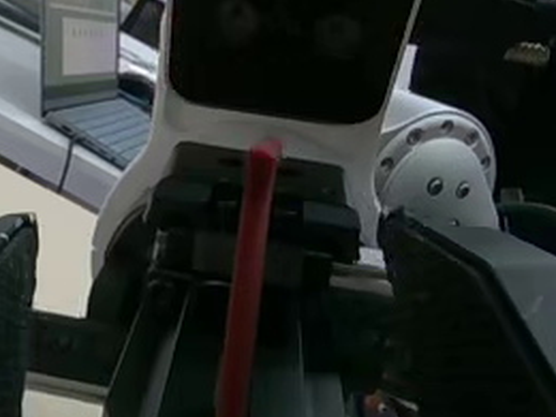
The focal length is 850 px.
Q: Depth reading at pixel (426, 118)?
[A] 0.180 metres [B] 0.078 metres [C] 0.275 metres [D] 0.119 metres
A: [C]
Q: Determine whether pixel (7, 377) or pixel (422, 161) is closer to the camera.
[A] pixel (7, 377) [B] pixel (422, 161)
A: [A]
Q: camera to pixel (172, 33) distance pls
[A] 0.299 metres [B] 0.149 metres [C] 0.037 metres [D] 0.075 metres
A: [B]
